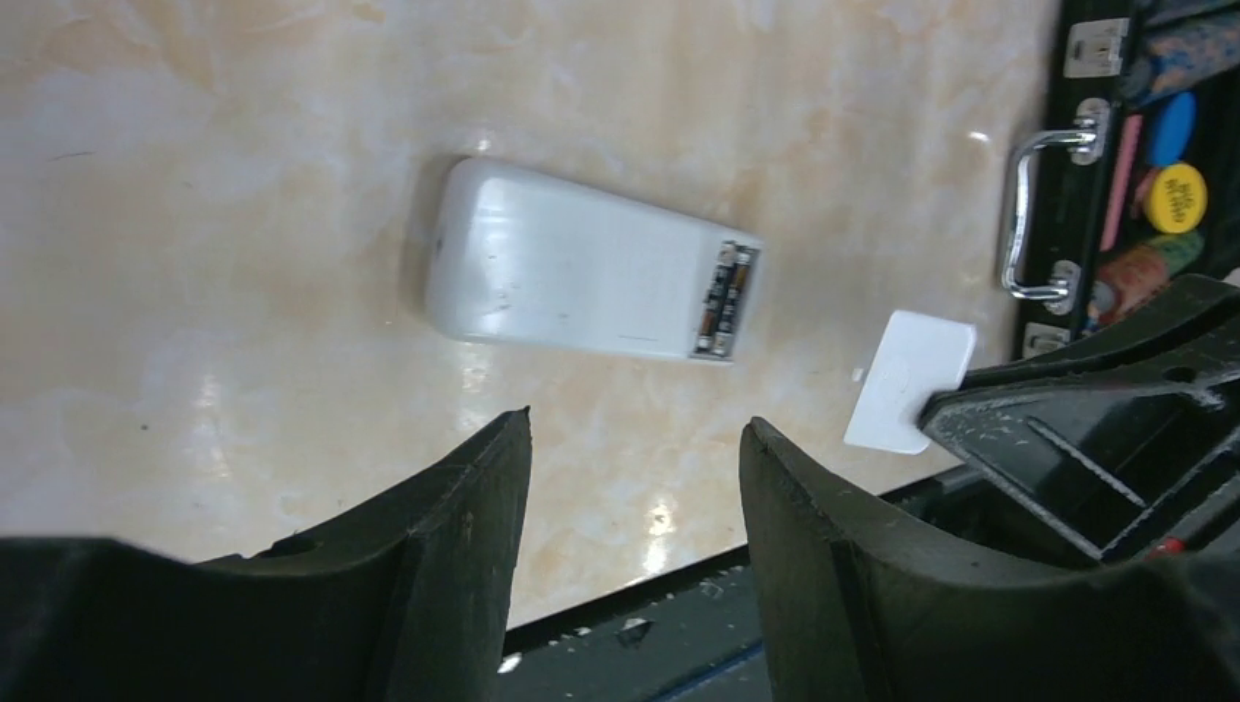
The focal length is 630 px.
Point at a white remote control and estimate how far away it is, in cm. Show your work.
Position in the image: (585, 263)
Opposite edges: (571, 348), (612, 194)
Apparent span = sqrt((612 - 571)^2 + (348 - 194)^2) = 159 px
Actual span: about 5.2 cm
Distance = focal length * actual span / apparent span = 630 * 5.2 / 159 = 20.6 cm
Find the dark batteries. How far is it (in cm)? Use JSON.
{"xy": [726, 300], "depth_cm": 24.9}
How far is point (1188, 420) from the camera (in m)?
0.205
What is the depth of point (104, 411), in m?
0.156
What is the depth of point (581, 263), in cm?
20.3
